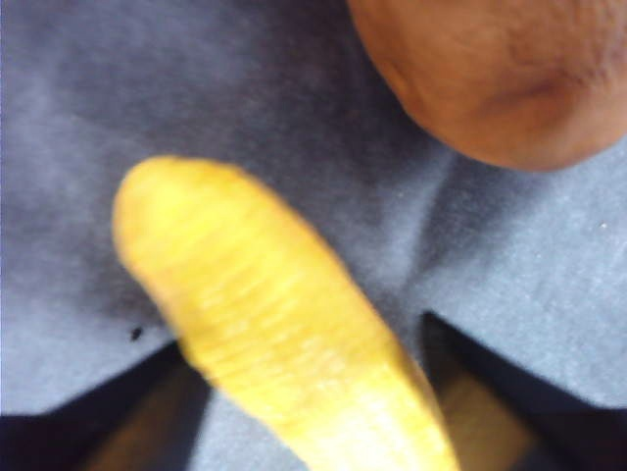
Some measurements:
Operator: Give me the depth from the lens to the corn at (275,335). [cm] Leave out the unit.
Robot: 10.4
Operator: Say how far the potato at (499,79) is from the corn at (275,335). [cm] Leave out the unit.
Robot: 7.1
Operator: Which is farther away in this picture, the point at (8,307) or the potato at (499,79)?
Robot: point at (8,307)
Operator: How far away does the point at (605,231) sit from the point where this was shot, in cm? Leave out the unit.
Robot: 17.6
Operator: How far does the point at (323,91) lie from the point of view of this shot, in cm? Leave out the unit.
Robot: 12.2
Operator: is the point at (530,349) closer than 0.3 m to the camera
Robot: Yep.
